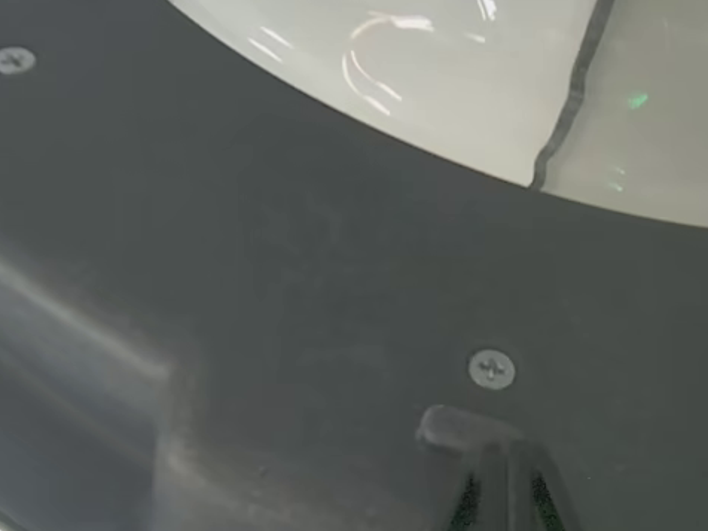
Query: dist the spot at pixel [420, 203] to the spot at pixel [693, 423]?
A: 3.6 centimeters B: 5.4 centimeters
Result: B
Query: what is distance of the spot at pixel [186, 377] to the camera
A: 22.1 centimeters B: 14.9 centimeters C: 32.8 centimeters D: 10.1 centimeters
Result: D
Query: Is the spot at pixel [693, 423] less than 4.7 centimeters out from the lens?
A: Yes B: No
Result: B
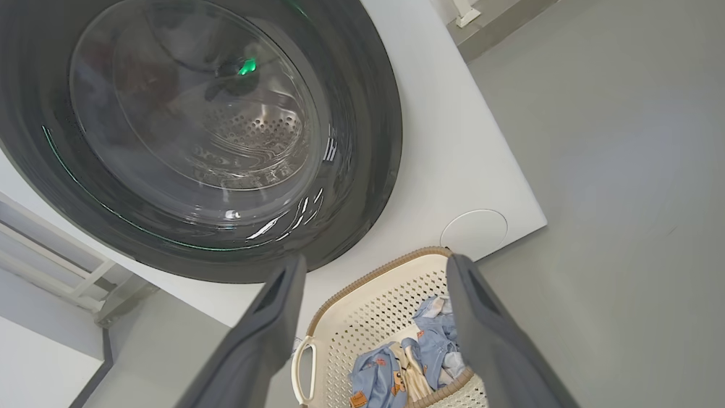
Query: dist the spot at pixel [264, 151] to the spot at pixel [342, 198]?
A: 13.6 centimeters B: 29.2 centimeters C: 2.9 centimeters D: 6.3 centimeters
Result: A
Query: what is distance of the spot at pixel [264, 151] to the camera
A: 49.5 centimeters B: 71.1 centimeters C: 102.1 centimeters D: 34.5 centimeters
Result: A
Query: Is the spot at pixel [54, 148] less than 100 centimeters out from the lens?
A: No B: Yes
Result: B
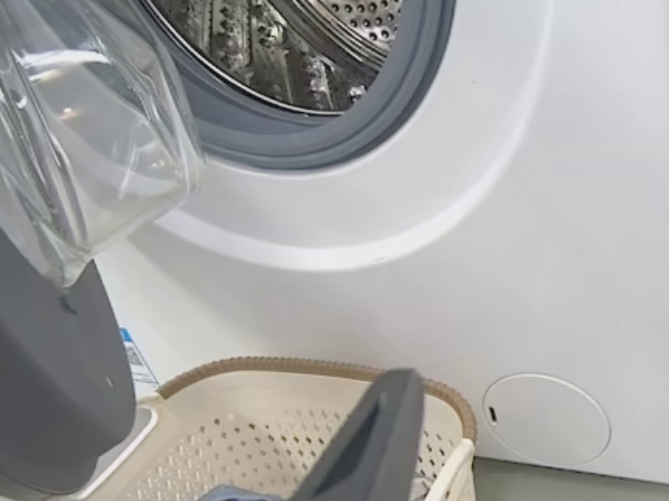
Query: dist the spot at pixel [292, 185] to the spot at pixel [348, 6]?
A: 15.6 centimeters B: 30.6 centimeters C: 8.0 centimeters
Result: B
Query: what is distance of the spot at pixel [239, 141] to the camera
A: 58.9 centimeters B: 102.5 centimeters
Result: A
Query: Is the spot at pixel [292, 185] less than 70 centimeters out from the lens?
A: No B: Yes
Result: B
